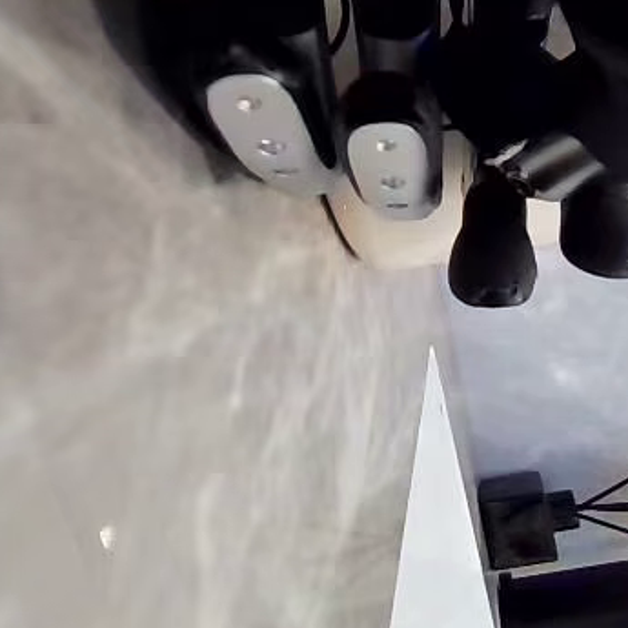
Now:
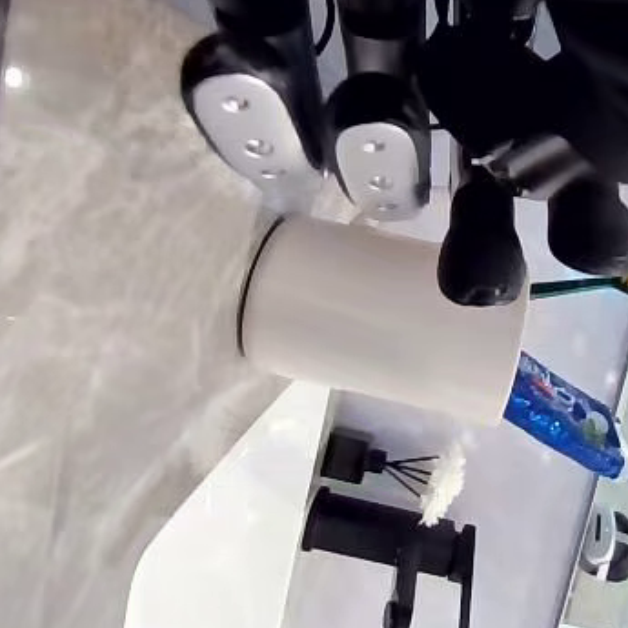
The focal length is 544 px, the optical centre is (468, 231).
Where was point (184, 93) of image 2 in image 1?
on the gripper
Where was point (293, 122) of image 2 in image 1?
on the gripper
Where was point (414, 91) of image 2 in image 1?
on the gripper
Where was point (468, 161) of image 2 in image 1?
on the gripper
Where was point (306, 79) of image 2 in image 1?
on the gripper
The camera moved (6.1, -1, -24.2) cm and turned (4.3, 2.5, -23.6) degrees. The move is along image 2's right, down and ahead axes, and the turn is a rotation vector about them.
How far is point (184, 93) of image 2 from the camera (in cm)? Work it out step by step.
Same point in image 1: it moves with the camera, so can't triangulate
Depth ≈ 9.7 cm
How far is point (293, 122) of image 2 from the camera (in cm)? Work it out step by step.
Same point in image 1: it moves with the camera, so can't triangulate
Depth ≈ 10.3 cm
